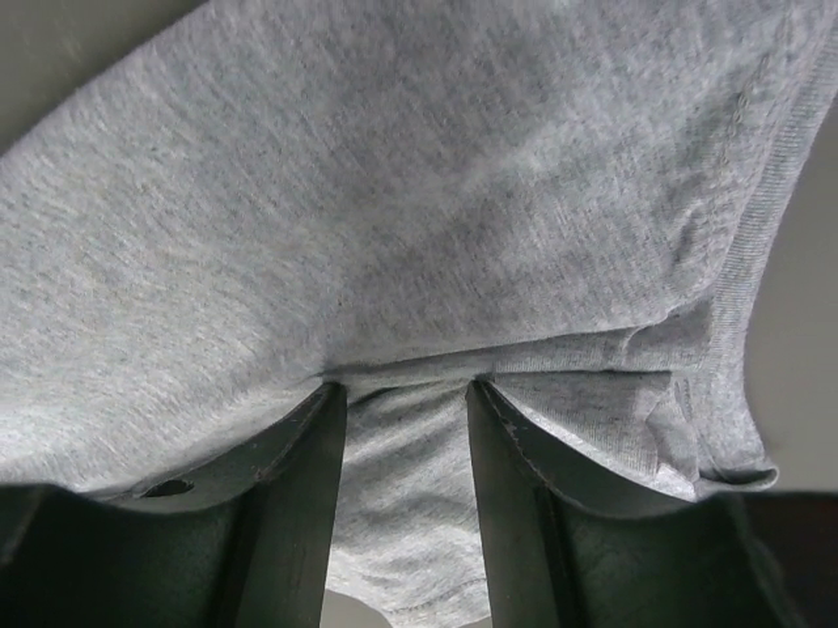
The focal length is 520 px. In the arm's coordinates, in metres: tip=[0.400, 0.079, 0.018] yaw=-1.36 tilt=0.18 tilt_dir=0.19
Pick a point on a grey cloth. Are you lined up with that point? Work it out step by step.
Grey cloth: at (393, 198)
Where the gripper would land: (406, 387)
Offset right in the image ≈ -0.003 m
Offset up in the image ≈ 0.060 m
Image right, in the arm's axes = (cos(yaw), sin(yaw)) = (cos(-1.36), sin(-1.36)) = (0.209, -0.978)
Image up, in the arm's axes = (-sin(yaw), cos(yaw)) = (0.978, 0.209)
Move = offset right * image right + offset up * image up = -0.003 * (0.209, -0.978) + 0.060 * (0.978, 0.209) = (0.058, 0.015) m
Target = tip + move = (0.400, 0.079) + (0.058, 0.015) = (0.458, 0.094) m
Length of the move = sqrt(0.058^2 + 0.015^2) = 0.060 m
Lined up (within 0.02 m)? 0.060 >= 0.02, so no
